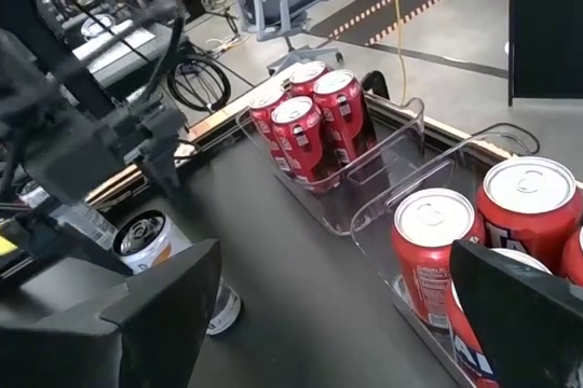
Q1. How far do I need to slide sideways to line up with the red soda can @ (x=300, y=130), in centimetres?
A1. 1.4 cm left

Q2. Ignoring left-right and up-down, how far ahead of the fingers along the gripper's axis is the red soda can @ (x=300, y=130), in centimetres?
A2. 33.2 cm

